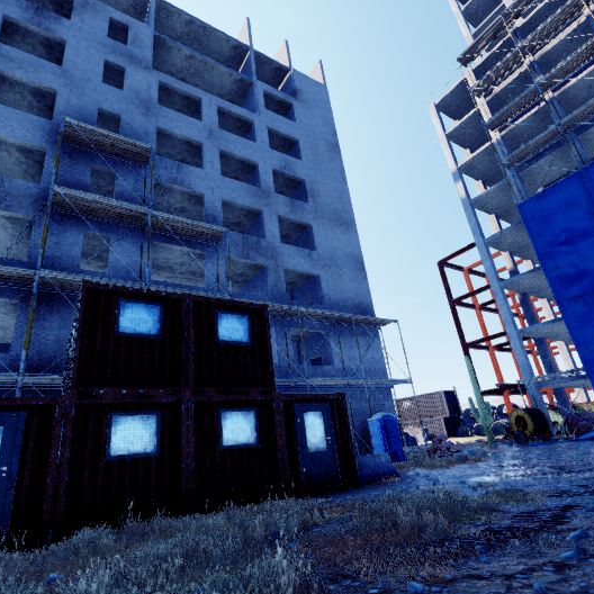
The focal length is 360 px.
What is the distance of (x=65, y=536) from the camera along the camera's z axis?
20.2ft

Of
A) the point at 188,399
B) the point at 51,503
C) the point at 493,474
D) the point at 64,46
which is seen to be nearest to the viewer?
the point at 51,503

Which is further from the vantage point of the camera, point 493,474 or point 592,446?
point 592,446

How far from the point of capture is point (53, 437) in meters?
6.55

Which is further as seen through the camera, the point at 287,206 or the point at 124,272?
the point at 287,206

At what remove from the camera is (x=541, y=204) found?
2615cm

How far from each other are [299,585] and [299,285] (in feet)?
78.3

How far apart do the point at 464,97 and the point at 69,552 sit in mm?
44321

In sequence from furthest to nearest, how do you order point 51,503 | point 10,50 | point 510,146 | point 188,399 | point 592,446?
1. point 510,146
2. point 10,50
3. point 592,446
4. point 188,399
5. point 51,503

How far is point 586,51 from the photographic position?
85.1ft

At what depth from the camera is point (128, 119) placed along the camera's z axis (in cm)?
2030

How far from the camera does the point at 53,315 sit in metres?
14.3

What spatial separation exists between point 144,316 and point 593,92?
36.2m

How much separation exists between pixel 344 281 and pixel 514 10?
26697mm

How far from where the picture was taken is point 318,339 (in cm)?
2413

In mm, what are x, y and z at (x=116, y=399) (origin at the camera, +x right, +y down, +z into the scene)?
(-3890, 2210, 7457)

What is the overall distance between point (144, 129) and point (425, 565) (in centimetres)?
2345

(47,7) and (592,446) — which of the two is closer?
(592,446)

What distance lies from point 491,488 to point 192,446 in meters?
6.49

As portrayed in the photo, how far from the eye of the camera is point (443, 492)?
609 cm

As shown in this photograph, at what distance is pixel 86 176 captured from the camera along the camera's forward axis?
689 inches

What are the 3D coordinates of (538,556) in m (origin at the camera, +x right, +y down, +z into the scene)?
(2.34, 2.54, 3.60)

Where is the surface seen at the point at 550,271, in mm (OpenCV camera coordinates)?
(16816, -1661, 25101)
